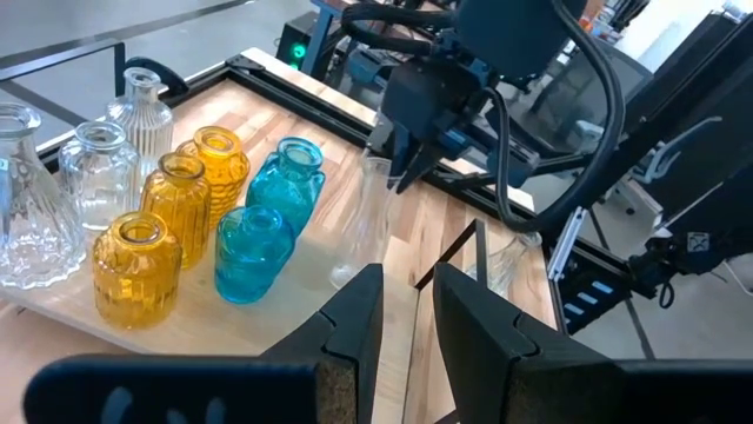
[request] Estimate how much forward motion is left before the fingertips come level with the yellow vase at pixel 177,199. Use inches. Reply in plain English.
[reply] 8 in ahead.
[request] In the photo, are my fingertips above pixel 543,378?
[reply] Yes.
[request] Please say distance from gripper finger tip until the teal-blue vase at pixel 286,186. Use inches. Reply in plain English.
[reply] About 11 in from the teal-blue vase at pixel 286,186.
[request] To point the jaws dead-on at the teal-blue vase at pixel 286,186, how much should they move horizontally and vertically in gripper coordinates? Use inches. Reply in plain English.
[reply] Aligning the claw with the teal-blue vase at pixel 286,186 in the gripper frame takes 4 in to the left and 2 in down.
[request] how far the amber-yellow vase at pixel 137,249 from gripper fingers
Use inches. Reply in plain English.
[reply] approx 10 in
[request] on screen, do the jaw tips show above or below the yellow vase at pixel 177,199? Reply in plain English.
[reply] In the picture, the jaw tips are below the yellow vase at pixel 177,199.
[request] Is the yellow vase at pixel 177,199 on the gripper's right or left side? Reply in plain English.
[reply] Left!
